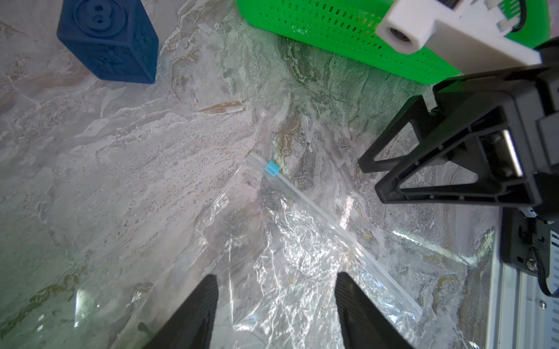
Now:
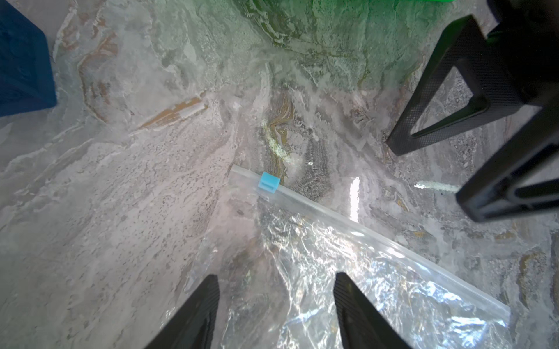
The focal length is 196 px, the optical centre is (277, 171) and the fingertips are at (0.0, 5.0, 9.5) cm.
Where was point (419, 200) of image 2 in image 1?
[373, 213]
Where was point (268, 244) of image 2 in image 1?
[261, 208]
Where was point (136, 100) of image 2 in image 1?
[202, 93]
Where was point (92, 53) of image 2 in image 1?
[182, 58]
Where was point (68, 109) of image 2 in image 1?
[160, 87]
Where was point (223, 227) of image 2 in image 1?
[236, 189]
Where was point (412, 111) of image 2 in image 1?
[377, 144]
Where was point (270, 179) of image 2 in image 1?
[273, 166]
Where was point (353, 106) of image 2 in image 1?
[341, 136]
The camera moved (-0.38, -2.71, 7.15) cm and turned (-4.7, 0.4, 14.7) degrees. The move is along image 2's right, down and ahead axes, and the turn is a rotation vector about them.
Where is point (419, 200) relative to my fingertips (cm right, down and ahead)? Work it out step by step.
In image 1: (373, 213)
Lens distortion: small
Corrected for the turn = (373, 213) rotated by (4.7, -0.4, -14.7) degrees = (376, 171)
Shift in x = 376 - 419 = -43 px
Pixels from centre = 376 - 277 = 99 px
Depth = (focal length · move right - pixels from centre · move ahead) / shift = (196 · (-0.38) - 99 · 7.15) / (-43) = (-74.48 - 707.85) / (-43) = -782.33 / (-43) = 18.2 cm
Right of the camera ≈ 13.3 cm
Down from the camera ≈ 2.5 cm
Offset = (right, down, depth) - fingertips = (13.3, 2.5, 18.2) - (0.0, 5.0, 9.5) = (13.3, -2.5, 8.7) cm
Would closing now pinch that exact spot? no
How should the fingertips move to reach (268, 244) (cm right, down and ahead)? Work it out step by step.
In image 1: (261, 208)
Lens distortion: small
Corrected for the turn = (261, 208) rotated by (4.7, -0.4, -14.7) degrees = (268, 195)
Shift in y = 195 - 244 = -49 px
Pixels from centre = 195 - 171 = 24 px
Depth = (focal length · move down - pixels from centre · move ahead) / shift = (196 · (-2.71) - 24 · 7.15) / (-49) = (-531.16 - 171.6) / (-49) = -702.76 / (-49) = 14.3 cm
Right of the camera ≈ -0.7 cm
Down from the camera ≈ 5.0 cm
Offset = (right, down, depth) - fingertips = (-0.7, 5.0, 14.3) - (0.0, 5.0, 9.5) = (-0.7, 0.0, 4.8) cm
Would closing now pinch that exact spot? no
